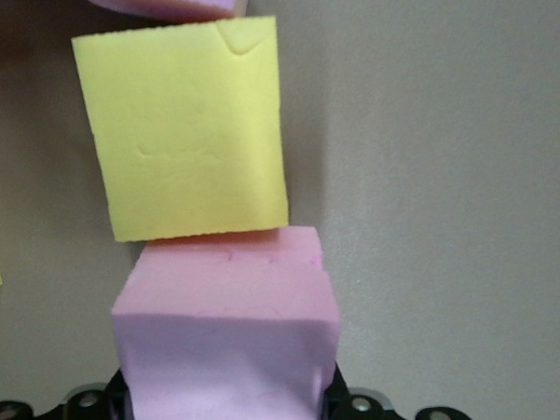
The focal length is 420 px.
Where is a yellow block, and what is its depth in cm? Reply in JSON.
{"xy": [183, 99], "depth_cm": 12.3}
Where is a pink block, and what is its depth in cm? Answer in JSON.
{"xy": [227, 322], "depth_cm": 11.3}
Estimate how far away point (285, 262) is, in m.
0.140
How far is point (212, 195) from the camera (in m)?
0.133
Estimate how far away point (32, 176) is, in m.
0.190
